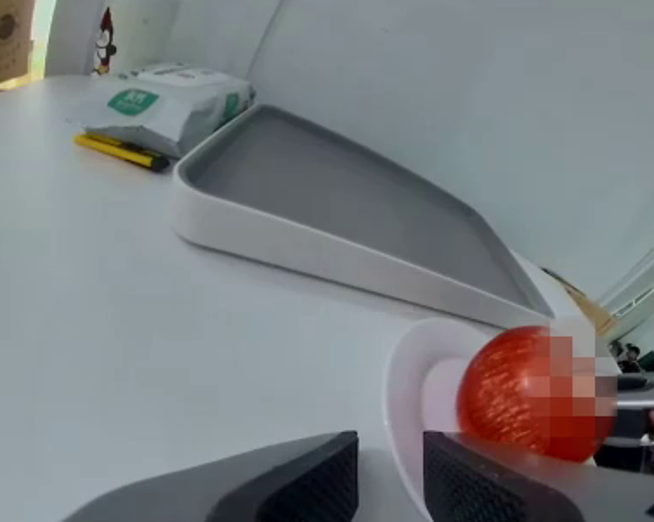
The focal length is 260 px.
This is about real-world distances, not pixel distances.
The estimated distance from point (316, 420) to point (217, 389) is 4 centimeters.
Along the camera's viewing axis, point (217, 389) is 10 centimeters out.
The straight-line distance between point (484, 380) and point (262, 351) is 11 centimeters.
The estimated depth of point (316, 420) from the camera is 10 centimeters.
